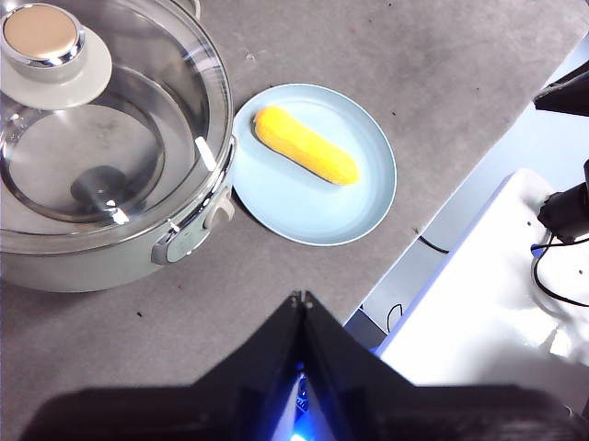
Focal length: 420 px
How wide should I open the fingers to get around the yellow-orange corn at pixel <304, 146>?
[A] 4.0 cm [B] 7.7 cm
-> [A] 4.0 cm
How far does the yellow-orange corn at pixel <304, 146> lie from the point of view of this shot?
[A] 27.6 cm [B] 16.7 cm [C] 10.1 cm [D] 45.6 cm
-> [D] 45.6 cm
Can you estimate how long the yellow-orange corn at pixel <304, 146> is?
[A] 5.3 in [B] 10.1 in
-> [A] 5.3 in
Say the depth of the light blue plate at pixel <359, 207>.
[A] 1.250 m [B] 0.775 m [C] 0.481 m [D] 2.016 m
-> [C] 0.481 m
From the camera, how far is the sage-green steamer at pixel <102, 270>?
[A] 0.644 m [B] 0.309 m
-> [B] 0.309 m
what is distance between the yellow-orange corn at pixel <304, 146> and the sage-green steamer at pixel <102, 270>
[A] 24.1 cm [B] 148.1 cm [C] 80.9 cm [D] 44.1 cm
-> [A] 24.1 cm
